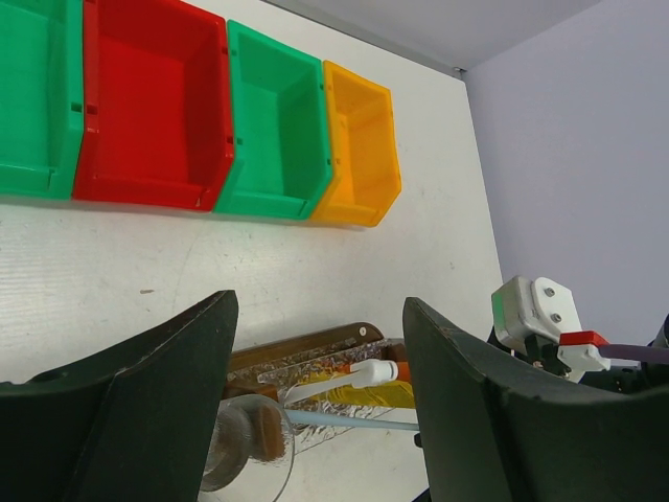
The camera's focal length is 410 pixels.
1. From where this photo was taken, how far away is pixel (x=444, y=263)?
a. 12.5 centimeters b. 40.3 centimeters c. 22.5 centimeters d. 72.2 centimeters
d. 72.2 centimeters
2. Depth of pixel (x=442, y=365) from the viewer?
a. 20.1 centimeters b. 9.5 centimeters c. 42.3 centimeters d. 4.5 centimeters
b. 9.5 centimeters
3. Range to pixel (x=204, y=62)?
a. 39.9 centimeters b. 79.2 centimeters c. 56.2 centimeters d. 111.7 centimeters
a. 39.9 centimeters
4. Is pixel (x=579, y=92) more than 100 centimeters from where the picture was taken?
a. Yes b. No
b. No
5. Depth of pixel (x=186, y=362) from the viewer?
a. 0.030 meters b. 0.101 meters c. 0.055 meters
b. 0.101 meters
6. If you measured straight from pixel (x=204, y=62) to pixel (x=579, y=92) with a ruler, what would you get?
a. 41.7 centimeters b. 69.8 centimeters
b. 69.8 centimeters
